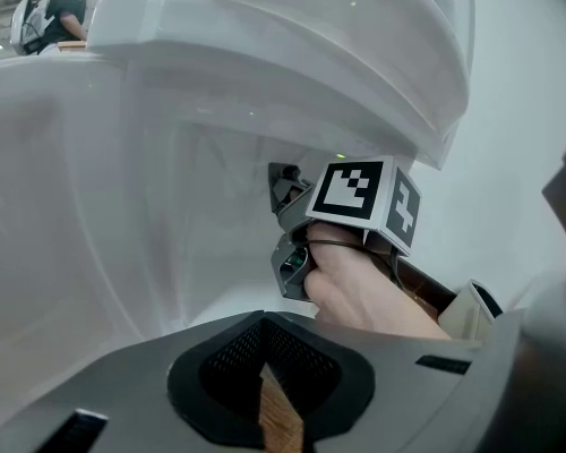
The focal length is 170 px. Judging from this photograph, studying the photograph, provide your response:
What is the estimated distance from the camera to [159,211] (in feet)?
0.353

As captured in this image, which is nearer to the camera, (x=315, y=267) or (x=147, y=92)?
(x=147, y=92)

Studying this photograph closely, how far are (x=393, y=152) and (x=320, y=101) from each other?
0.384 ft

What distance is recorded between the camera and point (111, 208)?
71mm

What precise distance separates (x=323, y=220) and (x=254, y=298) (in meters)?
0.258

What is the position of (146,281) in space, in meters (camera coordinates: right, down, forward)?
(-0.120, 0.050, 0.121)

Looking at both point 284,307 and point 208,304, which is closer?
point 208,304

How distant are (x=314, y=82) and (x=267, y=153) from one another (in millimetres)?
229

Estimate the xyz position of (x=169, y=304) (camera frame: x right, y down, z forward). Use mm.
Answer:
(-130, 91, 163)

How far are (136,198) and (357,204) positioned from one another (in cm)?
15.2

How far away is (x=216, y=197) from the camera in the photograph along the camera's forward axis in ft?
0.932

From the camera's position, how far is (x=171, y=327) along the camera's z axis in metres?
0.190

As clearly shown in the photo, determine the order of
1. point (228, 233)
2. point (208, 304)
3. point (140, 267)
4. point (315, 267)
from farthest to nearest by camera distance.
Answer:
point (228, 233) > point (208, 304) > point (315, 267) > point (140, 267)

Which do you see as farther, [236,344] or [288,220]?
[288,220]

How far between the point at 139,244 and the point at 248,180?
0.220 m

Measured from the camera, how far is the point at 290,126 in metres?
0.108

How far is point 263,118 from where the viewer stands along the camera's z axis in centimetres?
9.9

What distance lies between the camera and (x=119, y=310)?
0.103m

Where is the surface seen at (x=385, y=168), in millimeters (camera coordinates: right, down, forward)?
(77, -43, 115)

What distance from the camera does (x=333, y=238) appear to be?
150 millimetres

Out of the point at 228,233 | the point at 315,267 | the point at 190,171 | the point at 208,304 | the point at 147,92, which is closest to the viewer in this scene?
the point at 147,92

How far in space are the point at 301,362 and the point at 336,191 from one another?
0.119 meters

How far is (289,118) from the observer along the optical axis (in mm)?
104
